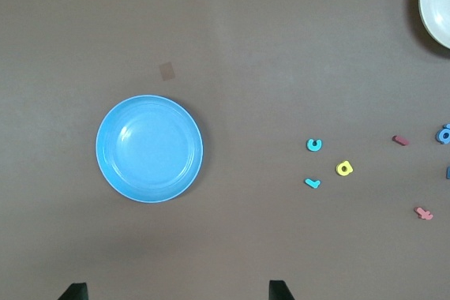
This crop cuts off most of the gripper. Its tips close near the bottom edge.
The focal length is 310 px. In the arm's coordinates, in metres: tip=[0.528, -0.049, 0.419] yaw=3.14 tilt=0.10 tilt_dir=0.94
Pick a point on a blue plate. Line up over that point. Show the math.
Blue plate: at (148, 142)
Where the gripper would land: (207, 168)
Gap right in the picture ≈ -0.110 m
Gap up in the picture ≈ 0.051 m
Picture right, in the arm's axes = (cos(yaw), sin(yaw)) = (cos(3.14), sin(3.14)) = (-1.000, 0.002)
Picture up, in the arm's axes = (-sin(yaw), cos(yaw)) = (-0.002, -1.000)
Move = gap right * picture right + gap up * picture up = -0.110 * (-1.000, 0.002) + 0.051 * (-0.002, -1.000) = (0.110, -0.051) m
Goal = tip + move = (0.528, -0.049) + (0.110, -0.051) = (0.638, -0.100) m
Distance to move = sqrt(0.110^2 + (-0.051)^2) = 0.121 m
Lined up to begin with (within 0.02 m)? 0.121 >= 0.02, so no
